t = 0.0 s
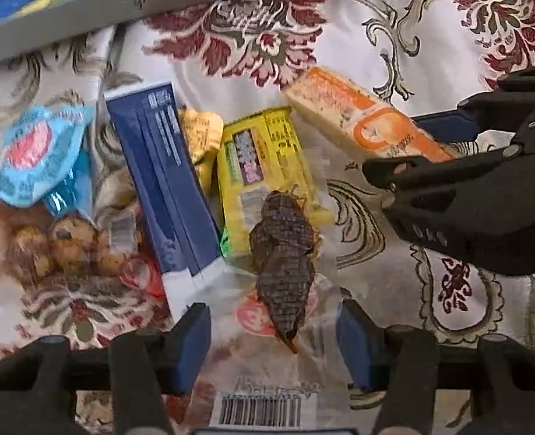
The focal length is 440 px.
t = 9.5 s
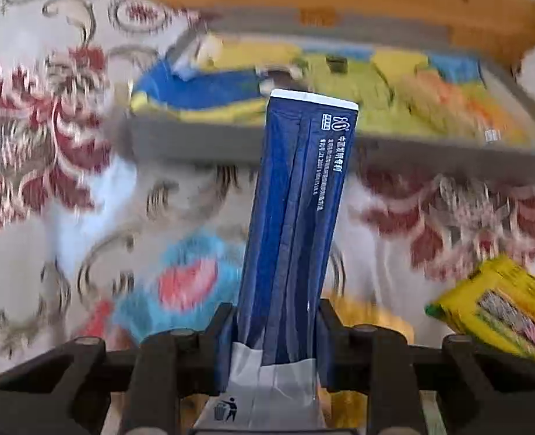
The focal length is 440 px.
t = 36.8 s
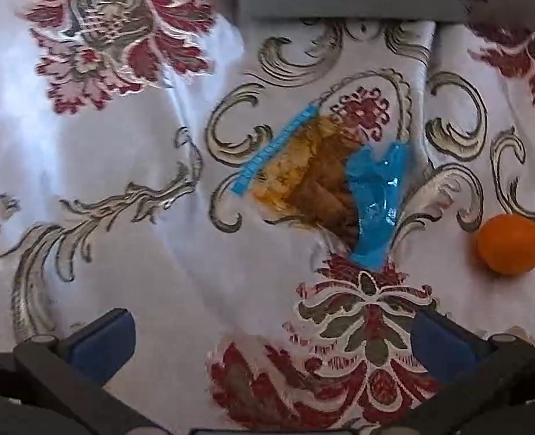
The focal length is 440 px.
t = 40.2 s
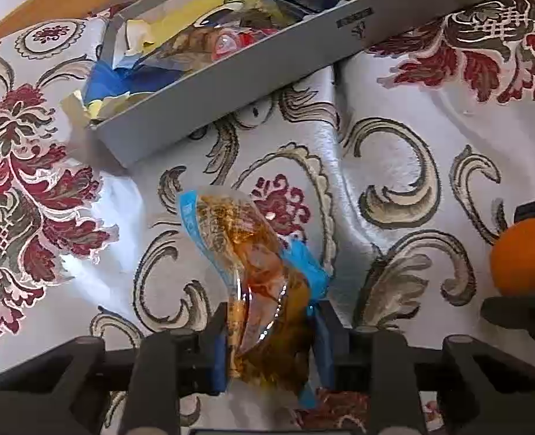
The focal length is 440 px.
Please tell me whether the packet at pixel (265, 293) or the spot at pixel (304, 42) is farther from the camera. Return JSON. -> {"result": "spot at pixel (304, 42)"}
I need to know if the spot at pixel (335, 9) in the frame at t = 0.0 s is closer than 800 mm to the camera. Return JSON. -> {"result": true}
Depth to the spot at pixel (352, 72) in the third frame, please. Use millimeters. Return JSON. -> {"result_mm": 269}
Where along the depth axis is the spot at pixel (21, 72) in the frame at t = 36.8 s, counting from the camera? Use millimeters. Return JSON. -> {"result_mm": 213}
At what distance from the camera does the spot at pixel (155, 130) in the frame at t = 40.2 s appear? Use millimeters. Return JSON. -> {"result_mm": 248}
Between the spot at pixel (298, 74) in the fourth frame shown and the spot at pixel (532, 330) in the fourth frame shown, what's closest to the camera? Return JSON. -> {"result": "spot at pixel (532, 330) in the fourth frame shown"}
